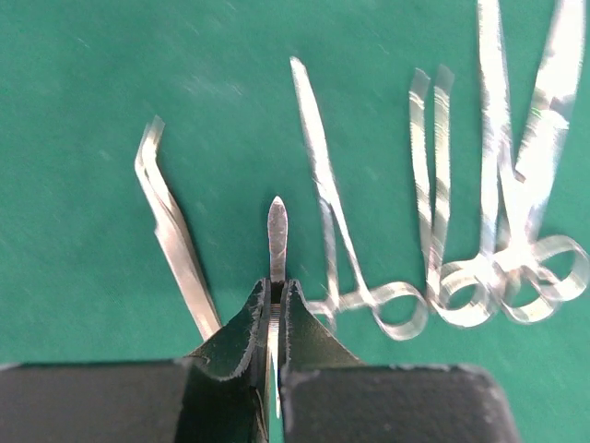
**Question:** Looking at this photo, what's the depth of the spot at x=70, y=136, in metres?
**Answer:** roughly 0.122 m

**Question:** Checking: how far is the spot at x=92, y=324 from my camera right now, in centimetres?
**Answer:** roughly 15.7 cm

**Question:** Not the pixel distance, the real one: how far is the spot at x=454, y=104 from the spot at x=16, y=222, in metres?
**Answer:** roughly 0.167 m

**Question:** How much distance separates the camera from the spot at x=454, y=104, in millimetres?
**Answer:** roughly 126 mm

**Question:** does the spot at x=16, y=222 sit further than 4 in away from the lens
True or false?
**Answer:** true

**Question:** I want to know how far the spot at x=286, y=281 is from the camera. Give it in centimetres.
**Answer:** roughly 14.6 cm

